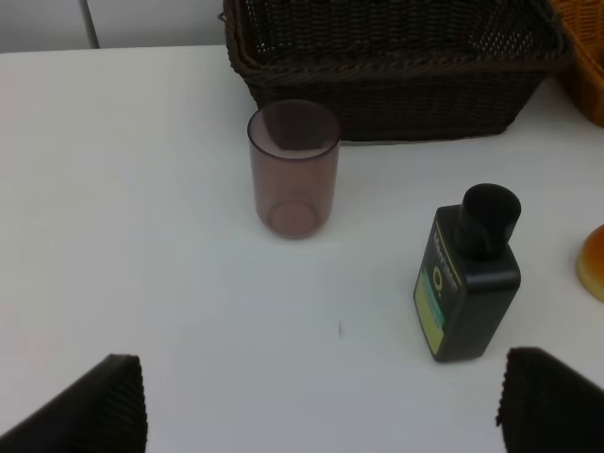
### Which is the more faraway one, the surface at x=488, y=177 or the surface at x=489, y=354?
The surface at x=488, y=177

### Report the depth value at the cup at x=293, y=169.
40.3cm

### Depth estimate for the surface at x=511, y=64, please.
47.0cm

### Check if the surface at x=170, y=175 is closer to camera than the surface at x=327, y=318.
Nope

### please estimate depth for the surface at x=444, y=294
36.6cm

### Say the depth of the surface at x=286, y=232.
46.3cm

